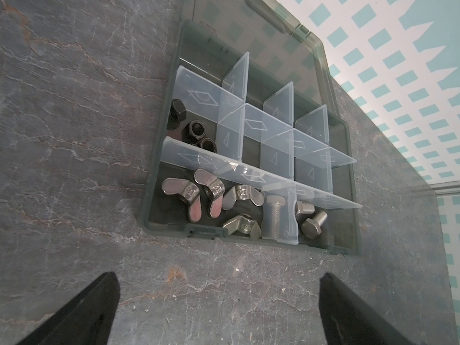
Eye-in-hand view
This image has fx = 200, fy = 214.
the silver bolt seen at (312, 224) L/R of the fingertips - Right
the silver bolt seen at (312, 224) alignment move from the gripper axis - 0.135 m to the right, then 0.101 m down
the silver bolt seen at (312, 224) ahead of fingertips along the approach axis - 0.156 m
